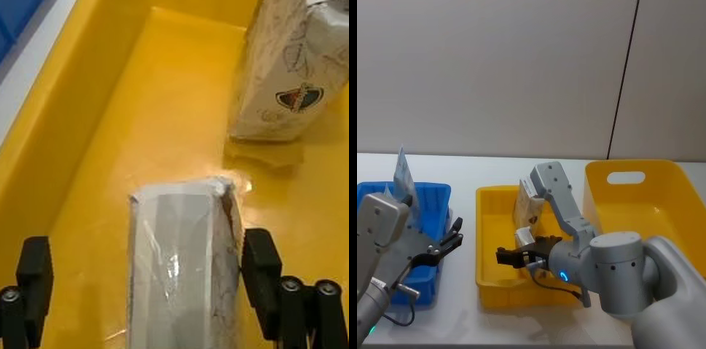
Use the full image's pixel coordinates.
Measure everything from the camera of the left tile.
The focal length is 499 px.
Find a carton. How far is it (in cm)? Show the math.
Position in the image: (184, 276)
Endpoints: (131, 263), (238, 267)
Apparent span = sqrt((238 - 131)^2 + (267 - 263)^2) = 107 px
Physical span ≈ 3.3 cm
Depth = focal length * physical span / apparent span = 499 * 3.3 / 107 = 15.4 cm
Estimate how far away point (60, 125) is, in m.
0.222
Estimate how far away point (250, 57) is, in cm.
24.6
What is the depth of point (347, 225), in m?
0.242
